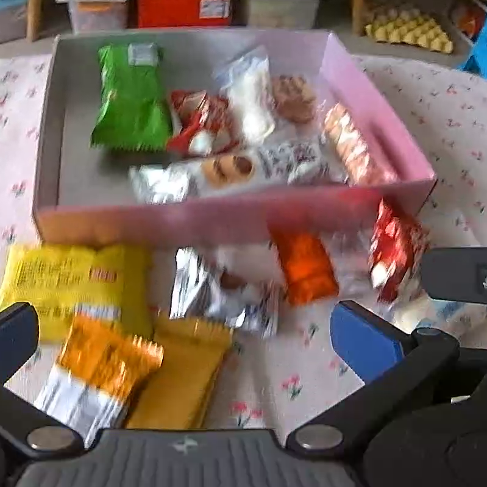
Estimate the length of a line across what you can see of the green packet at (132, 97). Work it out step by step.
Real span ~ 4.6 cm
Endpoints: (101, 97), (167, 99)
Span in the image = sqrt((167 - 101)**2 + (99 - 97)**2) = 66 px
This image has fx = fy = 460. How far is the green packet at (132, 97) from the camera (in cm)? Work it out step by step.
Distance = focal length * real span / span in the image = 460 * 4.6 / 66 = 32.1 cm
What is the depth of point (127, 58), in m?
0.336
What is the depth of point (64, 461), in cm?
5.5
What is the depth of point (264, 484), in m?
0.051
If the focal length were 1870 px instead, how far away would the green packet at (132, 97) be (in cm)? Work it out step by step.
Distance = focal length * real span / span in the image = 1870 * 4.6 / 66 = 130.3 cm
